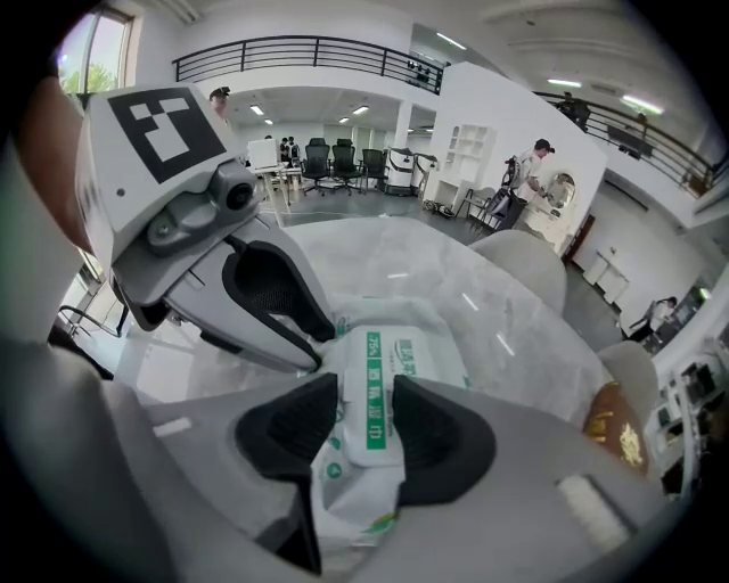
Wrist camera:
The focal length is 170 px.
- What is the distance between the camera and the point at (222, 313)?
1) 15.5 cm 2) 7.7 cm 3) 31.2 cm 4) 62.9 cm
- 2)
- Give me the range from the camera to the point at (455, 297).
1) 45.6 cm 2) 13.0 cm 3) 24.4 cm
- 3)
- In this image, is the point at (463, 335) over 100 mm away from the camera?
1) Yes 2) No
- 1)
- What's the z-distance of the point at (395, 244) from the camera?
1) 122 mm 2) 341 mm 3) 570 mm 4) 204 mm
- 2)
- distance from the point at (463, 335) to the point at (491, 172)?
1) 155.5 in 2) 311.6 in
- 1)
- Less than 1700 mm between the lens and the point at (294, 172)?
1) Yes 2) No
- 2)
